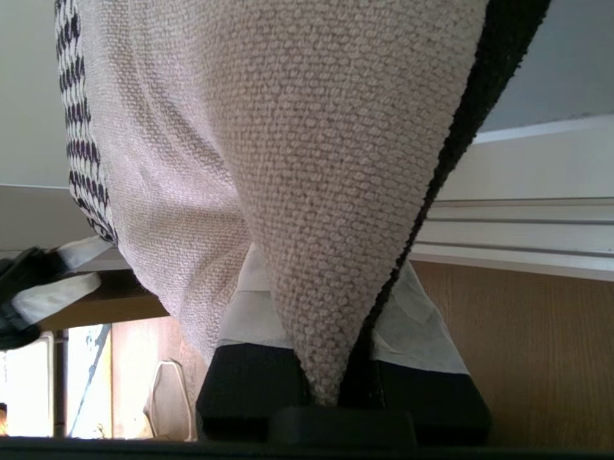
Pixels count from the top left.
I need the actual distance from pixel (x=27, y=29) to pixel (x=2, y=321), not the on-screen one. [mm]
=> 370
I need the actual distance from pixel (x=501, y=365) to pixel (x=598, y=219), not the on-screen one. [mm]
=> 286
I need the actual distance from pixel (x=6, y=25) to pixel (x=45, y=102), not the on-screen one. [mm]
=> 95
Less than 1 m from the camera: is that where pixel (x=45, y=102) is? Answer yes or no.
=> yes
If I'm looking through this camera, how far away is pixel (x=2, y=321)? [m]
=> 0.349
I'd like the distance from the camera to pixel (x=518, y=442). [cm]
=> 66.9
